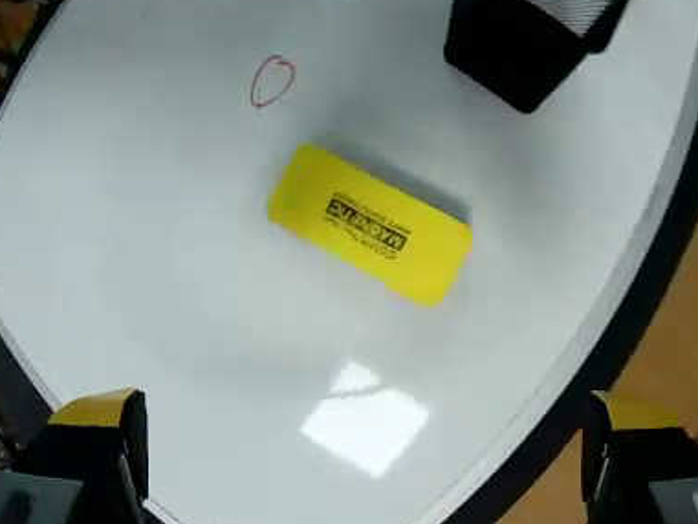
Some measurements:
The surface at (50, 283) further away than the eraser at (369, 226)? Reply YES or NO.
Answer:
YES
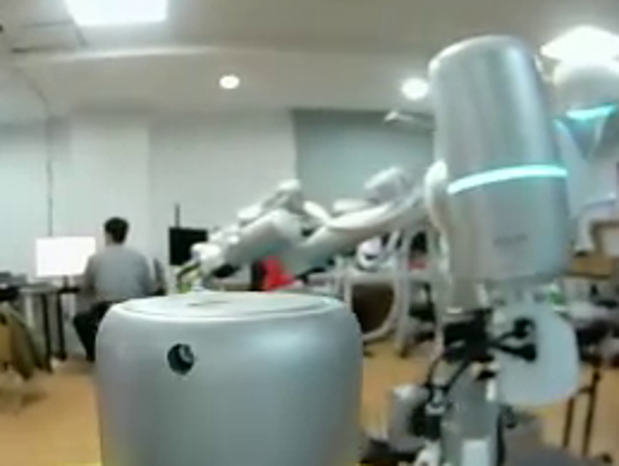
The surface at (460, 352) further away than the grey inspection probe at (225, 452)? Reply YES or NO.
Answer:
YES
